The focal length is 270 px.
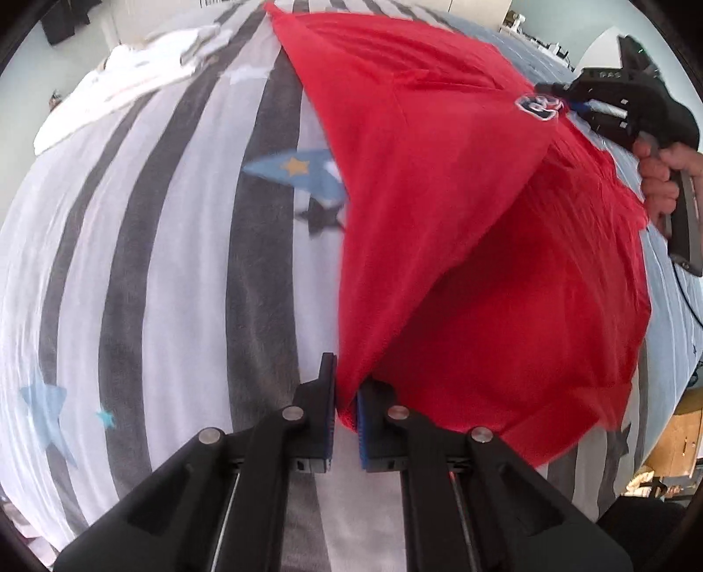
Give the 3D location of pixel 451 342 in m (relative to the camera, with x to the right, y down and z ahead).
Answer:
(0.049, 0.023, 0.118)

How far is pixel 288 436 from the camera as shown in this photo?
2.60 inches

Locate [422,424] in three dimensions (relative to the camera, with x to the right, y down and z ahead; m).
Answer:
(0.021, 0.037, 0.068)

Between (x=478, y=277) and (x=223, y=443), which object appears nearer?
(x=223, y=443)

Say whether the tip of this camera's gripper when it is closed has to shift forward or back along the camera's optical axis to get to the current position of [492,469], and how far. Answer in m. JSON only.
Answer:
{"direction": "back", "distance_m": 0.082}

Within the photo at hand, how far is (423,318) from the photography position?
0.121 meters

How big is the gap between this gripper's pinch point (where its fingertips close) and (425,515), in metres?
0.093

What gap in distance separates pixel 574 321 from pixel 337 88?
241mm

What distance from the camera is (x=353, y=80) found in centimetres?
17.7

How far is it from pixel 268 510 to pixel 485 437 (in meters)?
0.060

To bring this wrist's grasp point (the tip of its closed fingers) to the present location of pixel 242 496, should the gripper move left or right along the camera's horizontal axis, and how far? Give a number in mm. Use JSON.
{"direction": "left", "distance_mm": 24}

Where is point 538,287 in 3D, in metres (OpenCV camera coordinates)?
(0.112, -0.003, 0.131)

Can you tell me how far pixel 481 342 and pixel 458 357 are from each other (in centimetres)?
1.5

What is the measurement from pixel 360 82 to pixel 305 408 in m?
0.233

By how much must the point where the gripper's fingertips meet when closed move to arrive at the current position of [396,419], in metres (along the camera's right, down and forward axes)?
(0.014, 0.002, -0.060)

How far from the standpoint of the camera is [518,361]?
11.4 cm

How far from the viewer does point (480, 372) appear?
0.370 ft

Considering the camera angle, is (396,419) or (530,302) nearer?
(396,419)

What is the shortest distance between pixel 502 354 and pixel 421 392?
0.154 ft

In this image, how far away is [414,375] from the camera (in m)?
0.112

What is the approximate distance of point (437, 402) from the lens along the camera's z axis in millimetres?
107

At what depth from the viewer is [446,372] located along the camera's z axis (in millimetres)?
113

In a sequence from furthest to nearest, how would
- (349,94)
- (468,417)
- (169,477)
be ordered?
1. (349,94)
2. (468,417)
3. (169,477)

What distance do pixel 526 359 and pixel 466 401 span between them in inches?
1.64

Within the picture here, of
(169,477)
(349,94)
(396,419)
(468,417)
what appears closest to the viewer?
(169,477)

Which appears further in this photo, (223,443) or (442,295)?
(442,295)

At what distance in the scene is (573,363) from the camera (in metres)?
0.114
